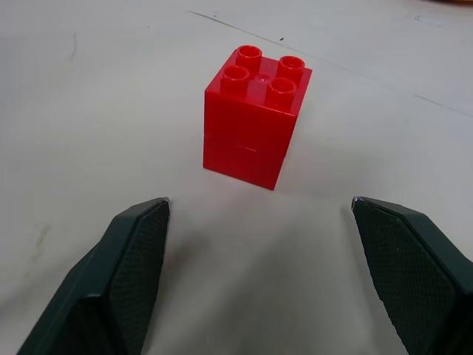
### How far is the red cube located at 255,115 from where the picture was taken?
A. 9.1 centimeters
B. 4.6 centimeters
A. 9.1 centimeters

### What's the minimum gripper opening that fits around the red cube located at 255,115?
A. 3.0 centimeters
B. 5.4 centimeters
A. 3.0 centimeters

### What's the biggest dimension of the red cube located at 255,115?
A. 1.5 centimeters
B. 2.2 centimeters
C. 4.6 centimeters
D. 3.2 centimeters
C. 4.6 centimeters

